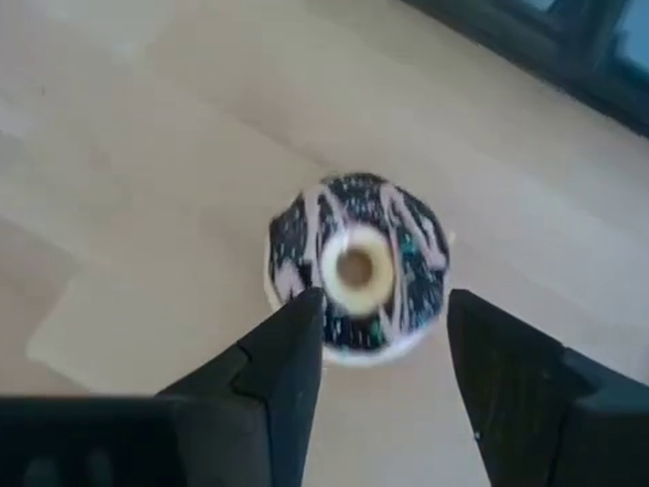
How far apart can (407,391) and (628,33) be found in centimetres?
21.5

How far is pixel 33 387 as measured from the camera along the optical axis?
0.201 m

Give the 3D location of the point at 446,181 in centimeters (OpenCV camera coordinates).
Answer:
(6.2, -3.1, 22.1)

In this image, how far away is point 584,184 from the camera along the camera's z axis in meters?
0.223

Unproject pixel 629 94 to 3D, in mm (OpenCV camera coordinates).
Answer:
(153, -75, 211)

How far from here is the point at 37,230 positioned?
0.209 meters

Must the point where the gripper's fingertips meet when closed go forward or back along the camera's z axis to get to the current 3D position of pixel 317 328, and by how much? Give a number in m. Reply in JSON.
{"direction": "back", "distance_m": 0.020}

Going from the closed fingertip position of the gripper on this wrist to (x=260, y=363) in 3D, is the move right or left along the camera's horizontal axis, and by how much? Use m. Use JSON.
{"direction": "left", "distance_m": 0.026}

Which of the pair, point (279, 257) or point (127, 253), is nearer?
point (279, 257)

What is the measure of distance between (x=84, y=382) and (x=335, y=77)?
0.615 feet

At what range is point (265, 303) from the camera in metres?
0.210

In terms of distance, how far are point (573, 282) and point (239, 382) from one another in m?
0.209

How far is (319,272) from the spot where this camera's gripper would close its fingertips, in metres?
0.076

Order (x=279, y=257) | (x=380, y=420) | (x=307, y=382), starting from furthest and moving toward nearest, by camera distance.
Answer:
(x=380, y=420) > (x=279, y=257) > (x=307, y=382)

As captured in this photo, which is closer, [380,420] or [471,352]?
[471,352]

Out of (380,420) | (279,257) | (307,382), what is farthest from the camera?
(380,420)

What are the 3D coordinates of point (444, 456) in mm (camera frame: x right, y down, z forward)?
(57, 101, 205)

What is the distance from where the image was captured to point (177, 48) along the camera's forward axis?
0.730 ft

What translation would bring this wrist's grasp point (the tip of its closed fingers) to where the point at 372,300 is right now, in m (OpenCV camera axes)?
(0.004, 0.006, 0.072)

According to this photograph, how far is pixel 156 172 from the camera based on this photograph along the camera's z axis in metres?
0.215

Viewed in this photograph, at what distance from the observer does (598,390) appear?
5.8cm

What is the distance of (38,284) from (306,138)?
14.1cm

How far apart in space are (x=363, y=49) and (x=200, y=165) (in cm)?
10.2

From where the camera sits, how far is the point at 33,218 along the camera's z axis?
210mm

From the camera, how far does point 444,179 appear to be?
0.724 feet

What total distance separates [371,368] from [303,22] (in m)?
0.178
